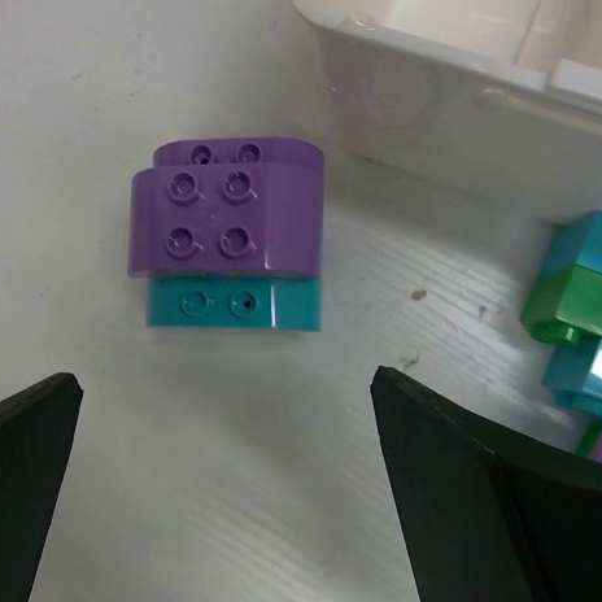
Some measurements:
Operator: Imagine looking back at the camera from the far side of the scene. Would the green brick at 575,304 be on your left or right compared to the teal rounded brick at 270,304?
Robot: left
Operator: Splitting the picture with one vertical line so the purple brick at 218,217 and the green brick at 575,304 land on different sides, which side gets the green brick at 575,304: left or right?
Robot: right
